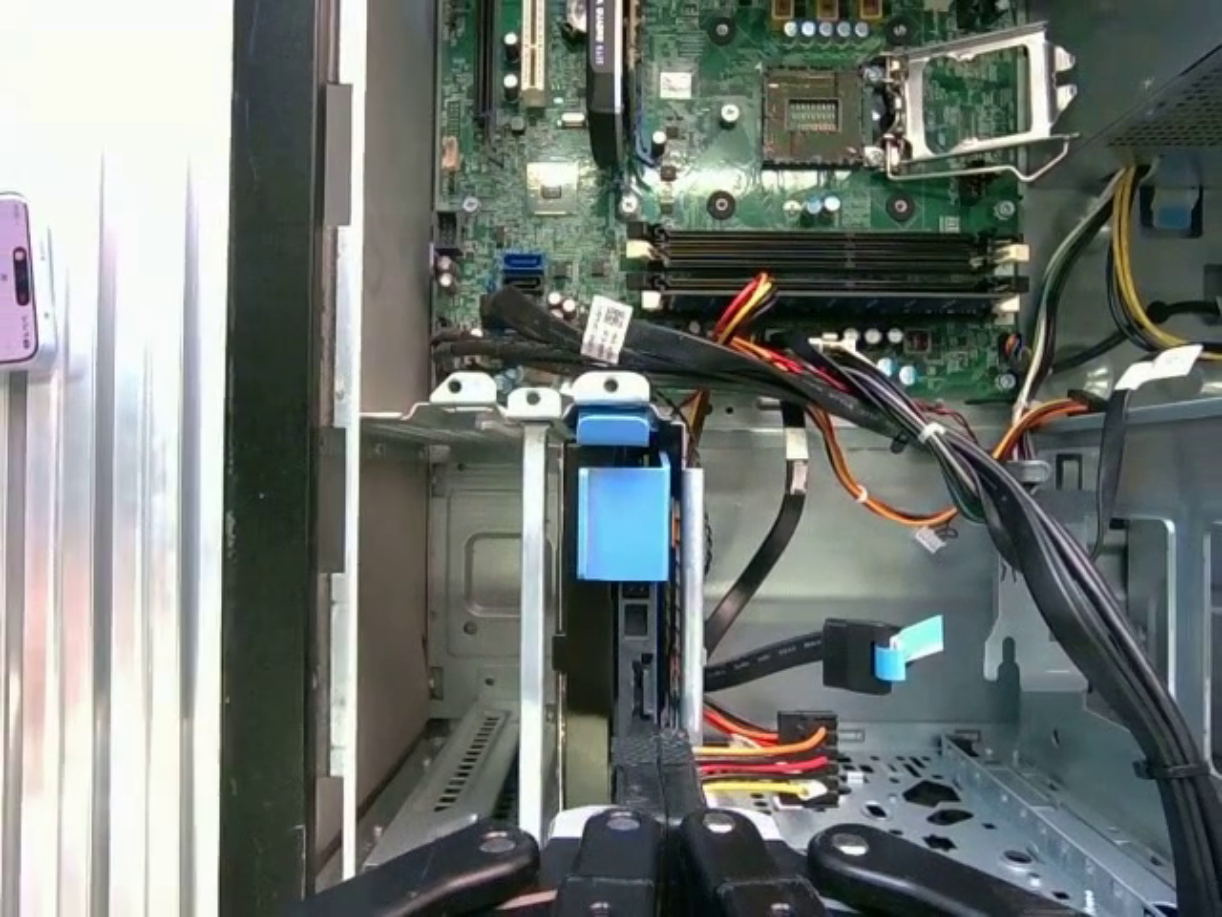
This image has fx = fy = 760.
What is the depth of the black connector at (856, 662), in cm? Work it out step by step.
Actual size ≈ 1.4 cm
Endpoints: (853, 690), (862, 622)
Size in pixels = √((862 − 853)² + (690 − 622)²) = 69 px
Distance from the camera = focal length × actual size ÷ size in pixels = 760 × 1.4 ÷ 69 = 15.4 cm
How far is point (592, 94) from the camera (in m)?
0.251
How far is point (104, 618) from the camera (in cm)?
33.5
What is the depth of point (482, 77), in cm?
31.1
